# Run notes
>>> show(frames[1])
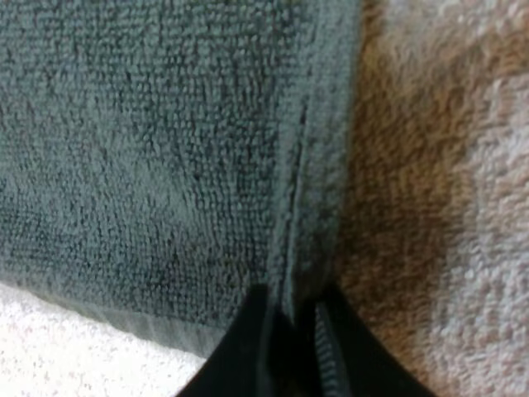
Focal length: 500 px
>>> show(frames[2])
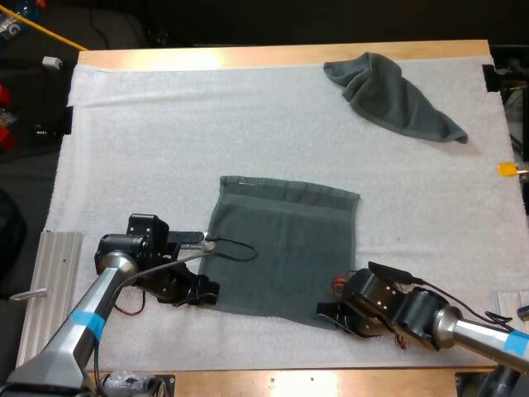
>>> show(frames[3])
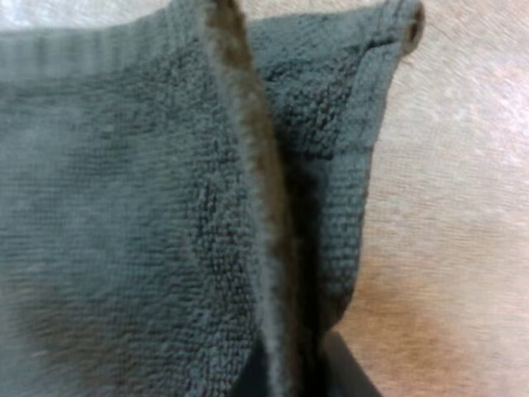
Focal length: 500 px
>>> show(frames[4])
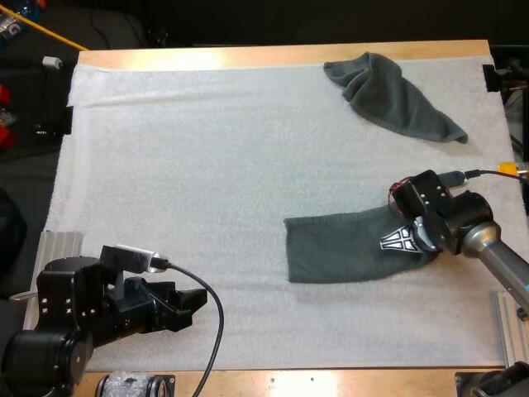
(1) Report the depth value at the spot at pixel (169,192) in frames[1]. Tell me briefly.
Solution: About 5.1 inches from the camera.
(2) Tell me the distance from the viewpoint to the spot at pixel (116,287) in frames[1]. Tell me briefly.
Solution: 5.8 inches, roughly.
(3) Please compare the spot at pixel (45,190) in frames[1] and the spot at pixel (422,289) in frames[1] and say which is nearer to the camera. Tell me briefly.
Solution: the spot at pixel (422,289) in frames[1]
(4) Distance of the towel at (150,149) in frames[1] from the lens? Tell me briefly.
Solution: Close to 5.0 inches.
